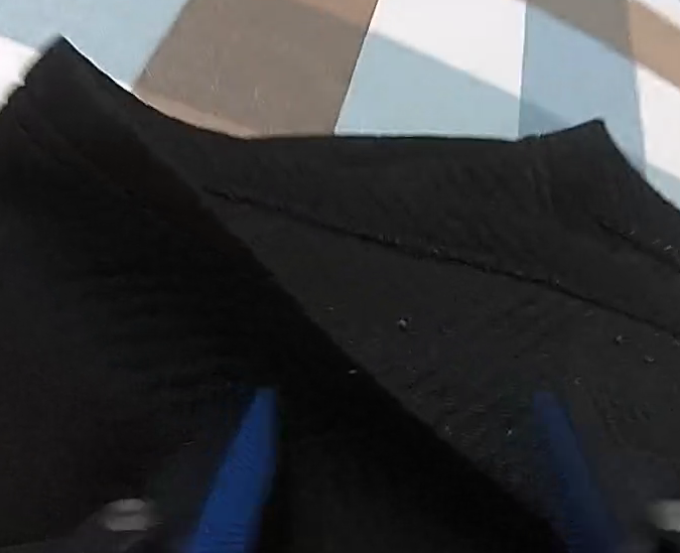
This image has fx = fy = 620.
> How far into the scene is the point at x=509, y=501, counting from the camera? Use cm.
15.1cm
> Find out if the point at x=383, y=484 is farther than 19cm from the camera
no
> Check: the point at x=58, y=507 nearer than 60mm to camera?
no
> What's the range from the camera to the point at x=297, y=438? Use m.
0.149m
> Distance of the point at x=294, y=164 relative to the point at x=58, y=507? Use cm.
12.0cm
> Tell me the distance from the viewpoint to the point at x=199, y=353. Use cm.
14.9cm
